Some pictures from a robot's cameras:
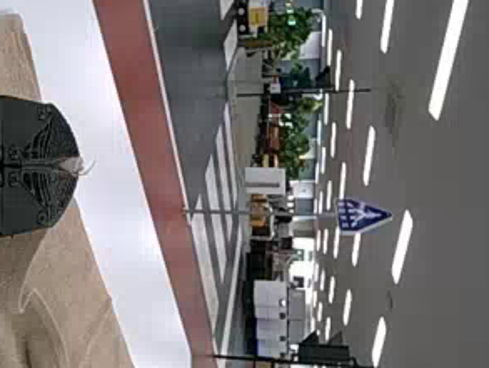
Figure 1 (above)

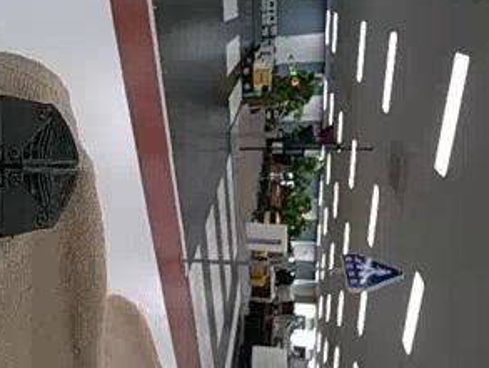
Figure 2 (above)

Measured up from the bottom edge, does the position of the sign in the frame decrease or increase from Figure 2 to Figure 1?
increase
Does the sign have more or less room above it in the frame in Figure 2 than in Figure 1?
more
